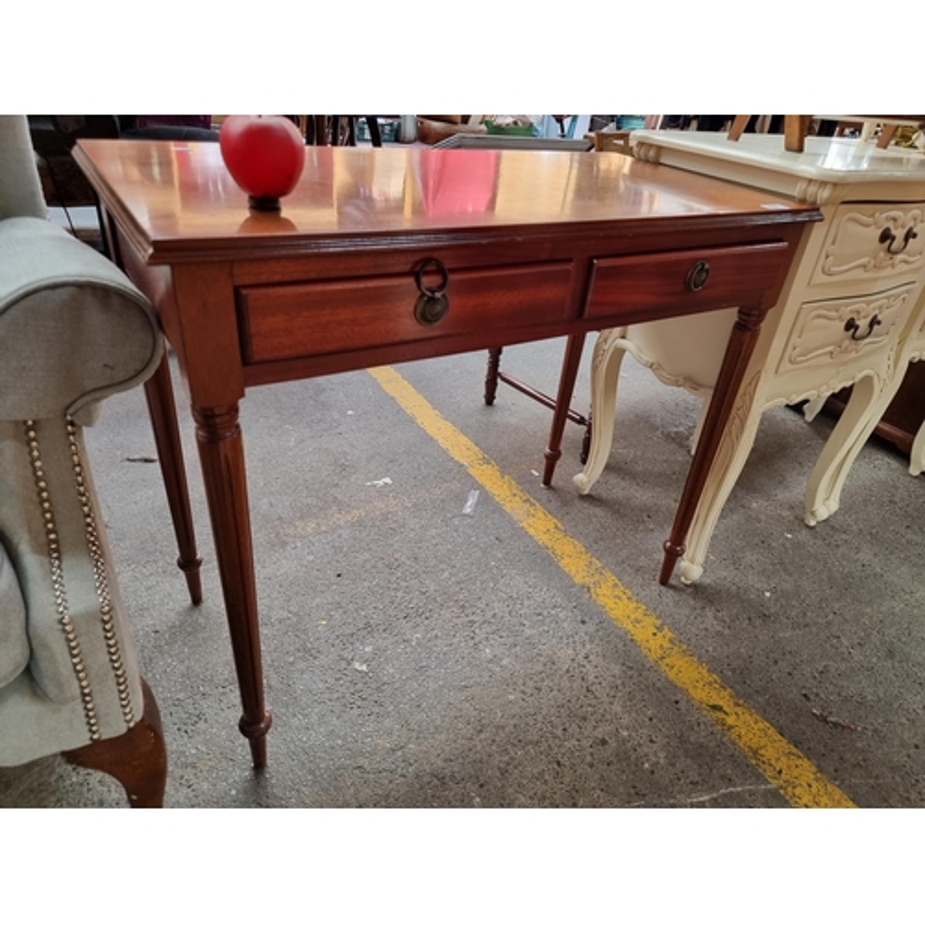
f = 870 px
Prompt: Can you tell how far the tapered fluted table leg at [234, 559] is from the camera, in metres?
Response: 1.15 metres.

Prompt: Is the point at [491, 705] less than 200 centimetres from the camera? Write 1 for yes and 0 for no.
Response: 1

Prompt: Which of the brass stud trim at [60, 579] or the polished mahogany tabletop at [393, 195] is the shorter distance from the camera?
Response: The brass stud trim.

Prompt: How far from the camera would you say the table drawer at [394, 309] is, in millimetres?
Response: 1079 millimetres.

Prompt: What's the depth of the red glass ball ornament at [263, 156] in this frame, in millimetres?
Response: 989 millimetres.

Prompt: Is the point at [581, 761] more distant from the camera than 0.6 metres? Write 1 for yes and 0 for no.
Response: 1

